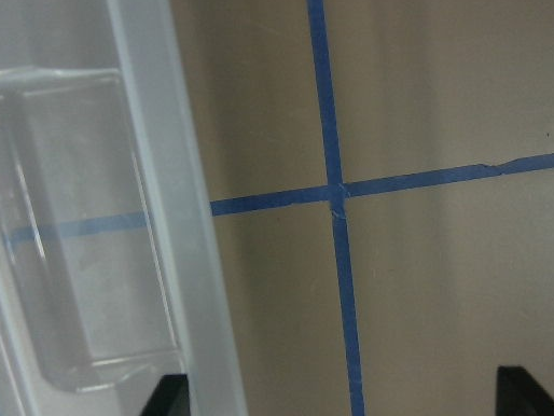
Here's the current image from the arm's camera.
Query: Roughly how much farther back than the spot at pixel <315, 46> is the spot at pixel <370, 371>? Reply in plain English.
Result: With the spot at pixel <315, 46> set to zero depth, the spot at pixel <370, 371> sits at 5.1 centimetres.
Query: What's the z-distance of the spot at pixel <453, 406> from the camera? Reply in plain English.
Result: The spot at pixel <453, 406> appears at a camera distance of 36.9 centimetres.
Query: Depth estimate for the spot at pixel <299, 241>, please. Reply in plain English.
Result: The scene depth at the spot at pixel <299, 241> is 33.3 centimetres.
